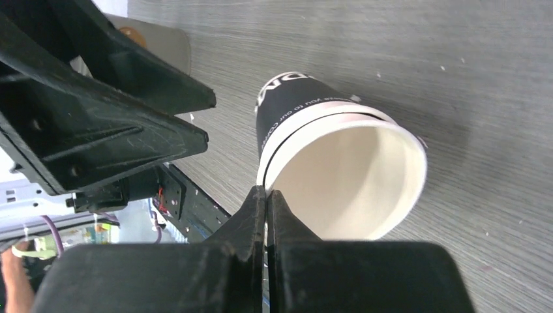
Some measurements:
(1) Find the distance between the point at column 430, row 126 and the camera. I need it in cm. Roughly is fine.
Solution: 20 cm
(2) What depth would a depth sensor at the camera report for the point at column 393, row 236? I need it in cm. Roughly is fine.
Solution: 22 cm
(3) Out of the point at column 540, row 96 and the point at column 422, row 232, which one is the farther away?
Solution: the point at column 422, row 232
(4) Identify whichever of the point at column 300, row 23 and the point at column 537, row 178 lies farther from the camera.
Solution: the point at column 300, row 23
